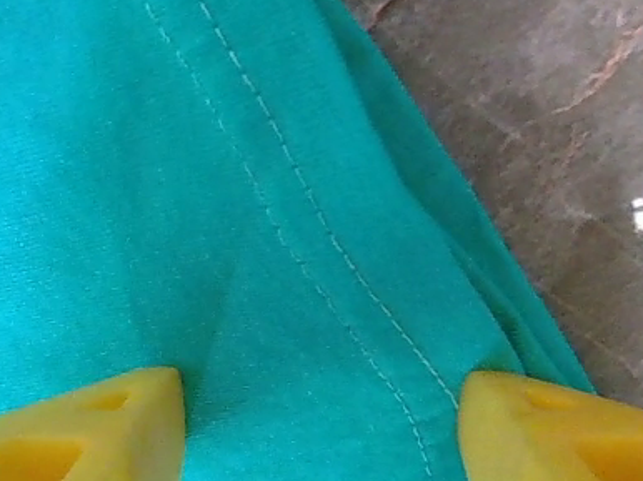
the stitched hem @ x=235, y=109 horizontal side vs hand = left
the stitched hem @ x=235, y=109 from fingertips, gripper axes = left by 0.5 inches, then up by 1.6 inches, then forward by 0.3 inches
